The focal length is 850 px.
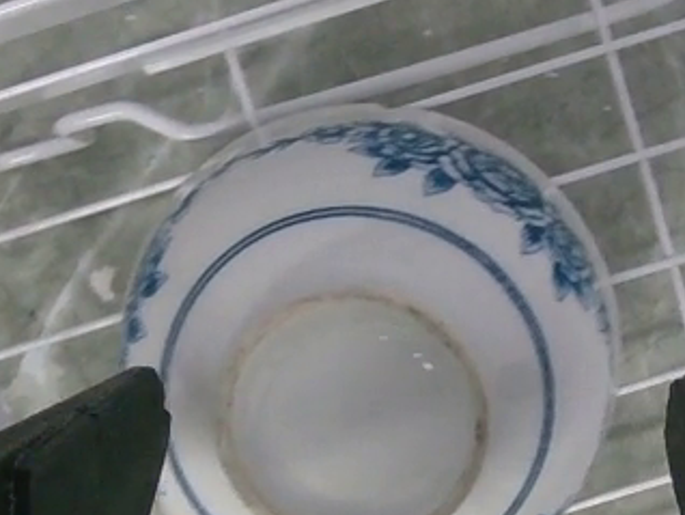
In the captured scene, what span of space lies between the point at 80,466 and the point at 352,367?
2.04 inches

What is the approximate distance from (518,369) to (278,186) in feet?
0.18

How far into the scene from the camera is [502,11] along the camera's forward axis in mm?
238

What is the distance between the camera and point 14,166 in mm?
258

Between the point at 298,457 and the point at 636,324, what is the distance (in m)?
0.13

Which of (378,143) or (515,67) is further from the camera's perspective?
(515,67)

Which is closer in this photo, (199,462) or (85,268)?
(199,462)

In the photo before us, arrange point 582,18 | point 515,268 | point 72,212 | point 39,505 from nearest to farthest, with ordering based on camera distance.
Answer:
point 39,505 < point 515,268 < point 582,18 < point 72,212

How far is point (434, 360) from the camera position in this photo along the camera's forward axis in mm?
151

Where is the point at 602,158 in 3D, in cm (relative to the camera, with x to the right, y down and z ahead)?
(7.5, -2.9, 23.9)

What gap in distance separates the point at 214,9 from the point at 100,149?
5.2 centimetres

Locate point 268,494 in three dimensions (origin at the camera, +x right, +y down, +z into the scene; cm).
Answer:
(-1.3, 4.4, 15.7)

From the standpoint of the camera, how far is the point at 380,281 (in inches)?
5.99

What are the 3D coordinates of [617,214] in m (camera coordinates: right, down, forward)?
(0.080, -0.013, 0.240)

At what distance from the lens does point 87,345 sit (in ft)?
0.85

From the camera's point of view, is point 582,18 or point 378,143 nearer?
point 378,143

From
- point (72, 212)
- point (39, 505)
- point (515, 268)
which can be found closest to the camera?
point (39, 505)

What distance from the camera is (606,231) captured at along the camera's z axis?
0.790 ft

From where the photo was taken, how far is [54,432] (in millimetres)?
112

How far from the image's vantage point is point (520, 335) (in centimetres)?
15.2

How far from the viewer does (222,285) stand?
0.16 m

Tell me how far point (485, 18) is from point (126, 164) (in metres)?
0.11

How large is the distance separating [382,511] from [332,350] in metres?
0.03
